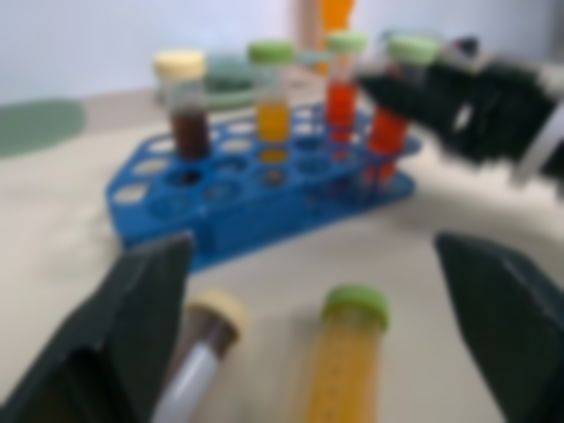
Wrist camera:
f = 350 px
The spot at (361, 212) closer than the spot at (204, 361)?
No.
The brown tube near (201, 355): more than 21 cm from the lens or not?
No.
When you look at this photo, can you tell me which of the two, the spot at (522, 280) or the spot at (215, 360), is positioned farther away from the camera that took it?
The spot at (215, 360).
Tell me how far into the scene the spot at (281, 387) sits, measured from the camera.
16.9 cm.
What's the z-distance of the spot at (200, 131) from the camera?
26.1 cm.
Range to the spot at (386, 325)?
16.6 cm.
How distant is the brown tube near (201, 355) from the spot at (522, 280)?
12.3 cm.
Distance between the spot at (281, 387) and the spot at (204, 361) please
4.5 cm.
